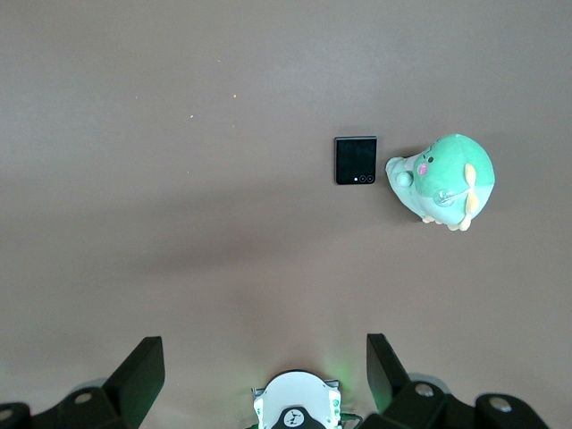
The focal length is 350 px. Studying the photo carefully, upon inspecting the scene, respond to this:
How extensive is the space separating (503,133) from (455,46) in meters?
0.173

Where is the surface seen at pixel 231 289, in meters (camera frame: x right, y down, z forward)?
(-0.111, 0.144, 0.681)

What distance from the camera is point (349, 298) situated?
68.5 centimetres

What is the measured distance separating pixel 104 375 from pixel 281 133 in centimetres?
63.4

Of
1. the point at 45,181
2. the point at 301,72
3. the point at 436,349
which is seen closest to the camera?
the point at 301,72

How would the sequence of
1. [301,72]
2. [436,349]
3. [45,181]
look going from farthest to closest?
[436,349]
[45,181]
[301,72]

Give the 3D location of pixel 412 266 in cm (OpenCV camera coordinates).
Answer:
(24.0, 9.8, 66.6)

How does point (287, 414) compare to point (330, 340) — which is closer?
point (287, 414)

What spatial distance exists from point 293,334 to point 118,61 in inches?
23.50

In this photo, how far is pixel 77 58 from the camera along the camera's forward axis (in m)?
0.572

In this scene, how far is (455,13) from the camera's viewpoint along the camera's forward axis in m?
0.551

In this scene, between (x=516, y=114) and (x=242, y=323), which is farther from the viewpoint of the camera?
(x=242, y=323)

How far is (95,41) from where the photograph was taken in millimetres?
565

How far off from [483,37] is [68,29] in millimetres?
678

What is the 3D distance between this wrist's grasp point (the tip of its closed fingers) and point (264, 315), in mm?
551

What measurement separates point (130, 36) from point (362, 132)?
1.369ft

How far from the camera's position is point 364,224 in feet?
2.115

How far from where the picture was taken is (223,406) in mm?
756

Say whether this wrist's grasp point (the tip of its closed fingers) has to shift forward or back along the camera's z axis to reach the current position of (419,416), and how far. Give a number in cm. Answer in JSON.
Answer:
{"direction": "back", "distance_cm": 7.1}

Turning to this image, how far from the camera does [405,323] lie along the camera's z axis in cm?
69.9

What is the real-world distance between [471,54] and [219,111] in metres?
0.431

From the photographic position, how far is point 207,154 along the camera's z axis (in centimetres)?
61.2

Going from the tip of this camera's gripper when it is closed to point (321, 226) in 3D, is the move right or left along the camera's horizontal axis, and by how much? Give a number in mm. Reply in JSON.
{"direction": "right", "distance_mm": 72}

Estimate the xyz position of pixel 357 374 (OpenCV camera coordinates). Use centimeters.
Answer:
(14.6, 33.8, 73.2)

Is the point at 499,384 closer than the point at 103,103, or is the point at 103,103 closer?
the point at 103,103

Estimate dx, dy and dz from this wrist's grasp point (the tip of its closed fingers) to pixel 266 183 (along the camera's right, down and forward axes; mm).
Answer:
(-28, -118, 462)

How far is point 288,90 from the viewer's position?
22.99 inches
